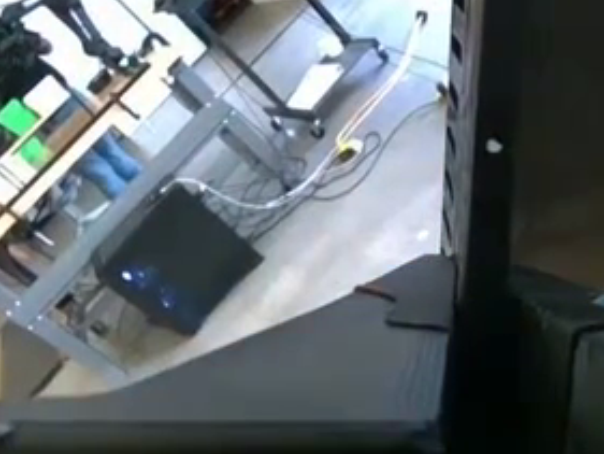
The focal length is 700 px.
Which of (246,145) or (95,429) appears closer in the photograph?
(95,429)

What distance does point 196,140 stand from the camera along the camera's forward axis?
256.0cm

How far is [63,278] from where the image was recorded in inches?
98.79

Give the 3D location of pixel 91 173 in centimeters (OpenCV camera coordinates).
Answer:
(-80.4, -21.4, 279.9)

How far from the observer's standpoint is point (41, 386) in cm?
298.2

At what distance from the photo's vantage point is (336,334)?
0.210 feet

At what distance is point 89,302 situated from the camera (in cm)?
259.7

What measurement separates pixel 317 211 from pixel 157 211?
52.5 cm

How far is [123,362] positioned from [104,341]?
0.178 metres

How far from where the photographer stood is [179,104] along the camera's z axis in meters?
2.836

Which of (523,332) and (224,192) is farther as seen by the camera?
(224,192)

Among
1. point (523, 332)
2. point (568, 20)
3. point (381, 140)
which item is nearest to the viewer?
point (523, 332)

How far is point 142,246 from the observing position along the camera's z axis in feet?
7.757

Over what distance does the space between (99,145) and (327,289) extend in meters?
1.155

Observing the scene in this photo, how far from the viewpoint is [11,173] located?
2552mm

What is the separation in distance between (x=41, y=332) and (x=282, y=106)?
1228 millimetres

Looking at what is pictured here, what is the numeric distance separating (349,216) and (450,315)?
219.2 centimetres

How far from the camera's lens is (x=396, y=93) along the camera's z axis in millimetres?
2543

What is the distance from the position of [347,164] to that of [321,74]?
22.50 inches

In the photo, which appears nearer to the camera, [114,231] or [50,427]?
[50,427]

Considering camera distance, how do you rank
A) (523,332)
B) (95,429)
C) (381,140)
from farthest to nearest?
(381,140) > (523,332) > (95,429)

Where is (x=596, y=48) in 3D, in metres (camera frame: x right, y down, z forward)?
(0.096, -0.058, 0.213)

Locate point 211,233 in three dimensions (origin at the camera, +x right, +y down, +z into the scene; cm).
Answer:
(-29.6, 1.8, 240.9)
